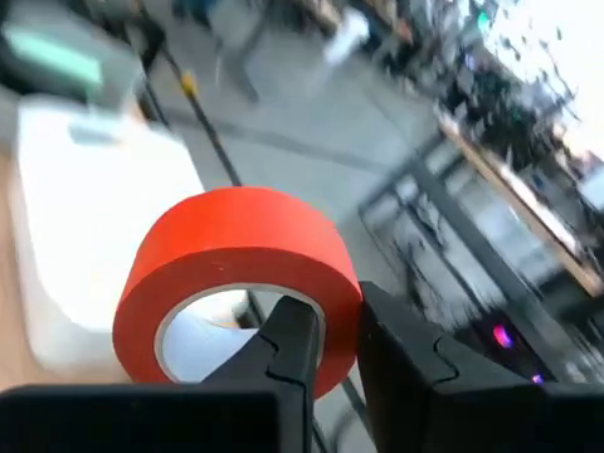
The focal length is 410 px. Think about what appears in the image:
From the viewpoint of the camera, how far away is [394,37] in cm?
560.9

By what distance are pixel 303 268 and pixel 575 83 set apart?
15.047 ft

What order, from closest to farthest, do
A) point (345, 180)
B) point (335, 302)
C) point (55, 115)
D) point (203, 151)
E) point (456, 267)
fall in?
point (335, 302) < point (55, 115) < point (203, 151) < point (456, 267) < point (345, 180)

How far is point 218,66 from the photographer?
289.4 centimetres

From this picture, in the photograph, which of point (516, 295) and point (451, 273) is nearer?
point (516, 295)

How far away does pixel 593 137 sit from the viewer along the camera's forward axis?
3520mm

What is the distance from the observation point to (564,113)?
374.0 centimetres

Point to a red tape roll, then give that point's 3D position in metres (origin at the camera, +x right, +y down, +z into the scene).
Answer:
[237,285], at (-0.014, 0.012, 0.085)

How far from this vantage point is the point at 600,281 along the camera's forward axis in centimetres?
199.7

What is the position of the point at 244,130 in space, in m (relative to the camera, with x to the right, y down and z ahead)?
(-0.356, -0.595, 2.530)

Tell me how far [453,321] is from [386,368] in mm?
2574

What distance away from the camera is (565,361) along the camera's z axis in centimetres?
195.8

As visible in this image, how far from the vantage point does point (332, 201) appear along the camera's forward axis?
2645 millimetres

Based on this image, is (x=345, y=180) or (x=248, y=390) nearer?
(x=248, y=390)

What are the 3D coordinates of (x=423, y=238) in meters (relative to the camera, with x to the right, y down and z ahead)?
(0.819, 0.082, 2.777)

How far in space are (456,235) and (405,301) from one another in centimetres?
57.7

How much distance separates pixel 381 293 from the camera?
9.7cm

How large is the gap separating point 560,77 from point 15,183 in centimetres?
459.7
